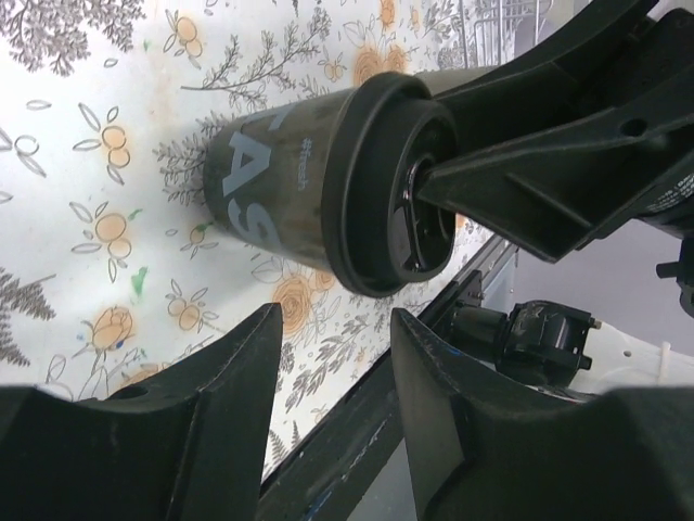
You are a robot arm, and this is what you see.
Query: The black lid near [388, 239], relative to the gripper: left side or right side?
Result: right
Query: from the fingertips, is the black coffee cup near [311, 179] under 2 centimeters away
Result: No
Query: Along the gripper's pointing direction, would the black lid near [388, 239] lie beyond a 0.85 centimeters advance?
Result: Yes
